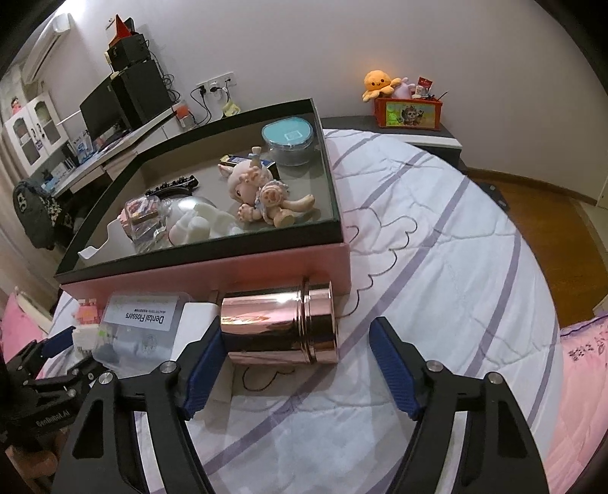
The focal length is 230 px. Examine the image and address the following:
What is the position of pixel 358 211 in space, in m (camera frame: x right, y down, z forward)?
(0.046, -0.039, 0.177)

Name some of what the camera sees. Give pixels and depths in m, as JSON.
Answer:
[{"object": "box", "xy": [213, 272], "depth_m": 0.119}, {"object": "rose-gold metal canister", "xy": [281, 324], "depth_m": 0.096}, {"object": "teal-lidded tub", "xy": [288, 140], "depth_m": 0.211}, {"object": "orange toy bin", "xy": [409, 112], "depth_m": 0.846}]

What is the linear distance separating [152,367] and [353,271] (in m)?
0.138

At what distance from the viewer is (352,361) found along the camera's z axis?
0.114 meters

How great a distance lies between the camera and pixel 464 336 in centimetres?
10.4

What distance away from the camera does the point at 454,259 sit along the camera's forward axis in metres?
0.134

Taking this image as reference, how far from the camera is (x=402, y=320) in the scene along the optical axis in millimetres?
120

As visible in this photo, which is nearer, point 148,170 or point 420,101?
point 148,170

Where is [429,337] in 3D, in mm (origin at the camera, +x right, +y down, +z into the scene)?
(72, 42, 110)

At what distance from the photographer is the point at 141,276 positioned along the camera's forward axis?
0.123m

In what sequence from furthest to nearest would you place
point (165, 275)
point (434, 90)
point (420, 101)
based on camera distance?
point (434, 90)
point (420, 101)
point (165, 275)

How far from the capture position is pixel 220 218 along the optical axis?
141 millimetres

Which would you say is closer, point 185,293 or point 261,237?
point 261,237

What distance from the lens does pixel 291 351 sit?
96 mm

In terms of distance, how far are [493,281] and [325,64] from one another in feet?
4.157

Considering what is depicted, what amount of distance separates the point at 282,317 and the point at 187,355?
0.139 ft

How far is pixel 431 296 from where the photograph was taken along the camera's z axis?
0.124m

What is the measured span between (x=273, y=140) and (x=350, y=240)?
13.7 centimetres
